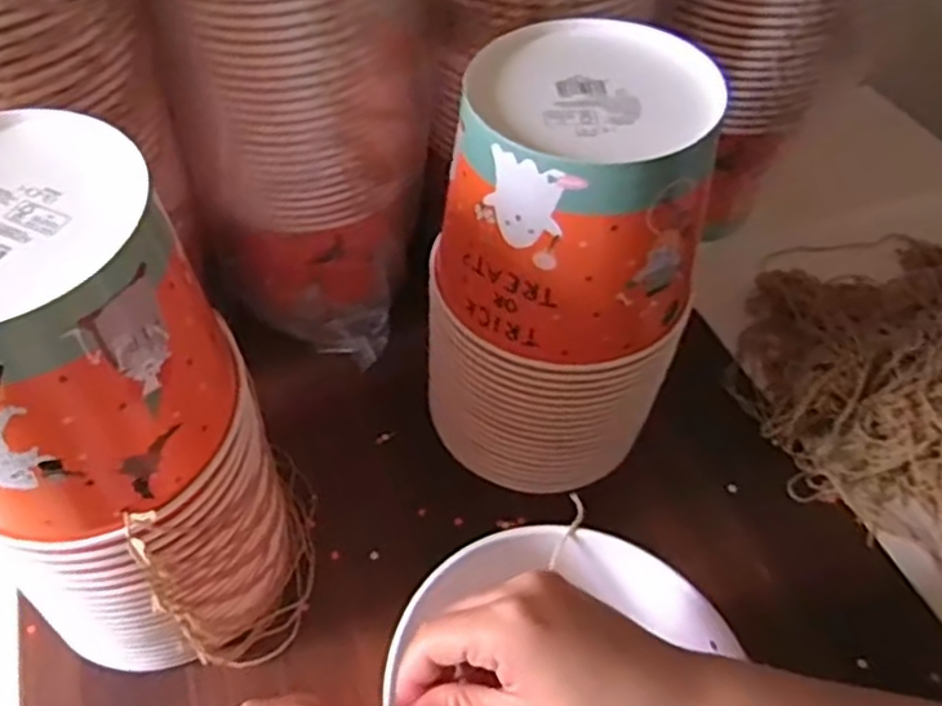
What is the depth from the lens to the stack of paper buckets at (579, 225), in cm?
50.6
